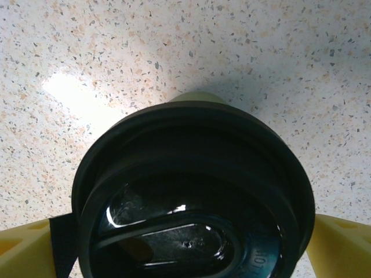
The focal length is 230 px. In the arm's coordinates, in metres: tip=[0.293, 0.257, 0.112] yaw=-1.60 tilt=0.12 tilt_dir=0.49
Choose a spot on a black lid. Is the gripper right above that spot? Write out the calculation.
Black lid: pixel (191, 174)
Going straight down, the gripper lands at: (189, 225)
Offset right in the picture ≈ 0.002 m
Offset up in the picture ≈ 0.033 m
Picture right, in the arm's axes = (cos(yaw), sin(yaw)) = (cos(-1.60), sin(-1.60)) = (-0.029, -1.000)
Picture up, in the arm's axes = (-sin(yaw), cos(yaw)) = (1.000, -0.029)
Move = offset right × picture right + offset up × picture up = 0.002 × (-0.029, -1.000) + 0.033 × (1.000, -0.029) = (0.033, -0.003) m
Target = tip + move = (0.293, 0.257) + (0.033, -0.003) = (0.326, 0.254) m
Length of the move = √(0.033² + (-0.003)²) = 0.033 m
Lined up (within 0.02 m)? 0.033 ≥ 0.02, so no
